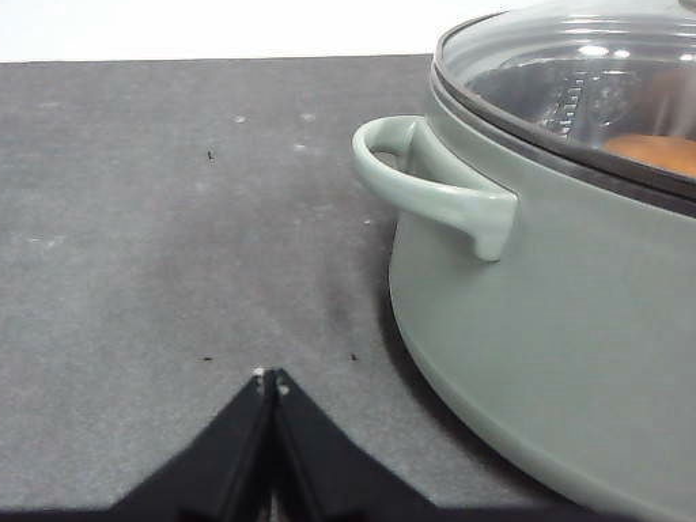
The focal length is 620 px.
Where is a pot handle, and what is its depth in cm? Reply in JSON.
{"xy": [471, 204], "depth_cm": 19.6}
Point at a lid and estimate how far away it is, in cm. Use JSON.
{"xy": [589, 78], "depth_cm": 31.3}
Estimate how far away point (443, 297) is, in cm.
24.2
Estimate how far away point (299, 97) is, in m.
0.61
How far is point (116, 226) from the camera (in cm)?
40.7
